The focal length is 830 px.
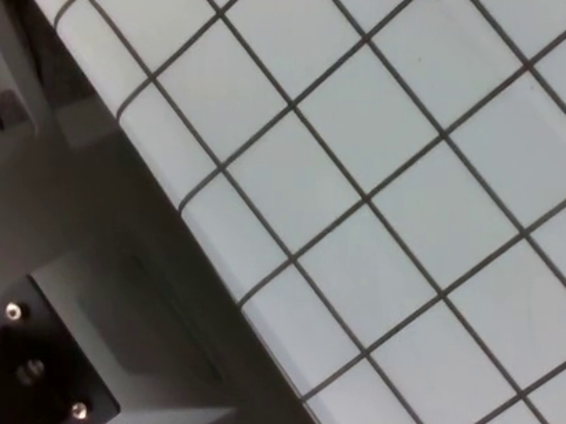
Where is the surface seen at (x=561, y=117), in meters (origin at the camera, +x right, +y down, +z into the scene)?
(0.105, -0.036, 0.310)

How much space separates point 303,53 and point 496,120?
0.274 ft

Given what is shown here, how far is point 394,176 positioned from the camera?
13.35 inches

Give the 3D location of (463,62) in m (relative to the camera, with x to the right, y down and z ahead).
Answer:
(0.070, -0.058, 0.320)

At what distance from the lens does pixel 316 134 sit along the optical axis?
34.9cm

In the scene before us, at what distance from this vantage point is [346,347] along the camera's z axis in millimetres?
362

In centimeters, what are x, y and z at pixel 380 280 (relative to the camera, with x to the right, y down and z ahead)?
(4.1, 2.9, 35.1)

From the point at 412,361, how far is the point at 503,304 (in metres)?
0.047

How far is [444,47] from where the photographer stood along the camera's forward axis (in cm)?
32.2

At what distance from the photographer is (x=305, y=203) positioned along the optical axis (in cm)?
35.7

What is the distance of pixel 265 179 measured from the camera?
36.1 cm

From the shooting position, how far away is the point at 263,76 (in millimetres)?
352

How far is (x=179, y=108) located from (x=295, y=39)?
0.202ft

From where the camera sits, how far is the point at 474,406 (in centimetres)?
34.5

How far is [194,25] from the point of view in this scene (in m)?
0.359

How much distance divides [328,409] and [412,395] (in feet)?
0.128

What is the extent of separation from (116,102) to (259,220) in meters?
0.083

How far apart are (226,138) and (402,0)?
3.77 inches
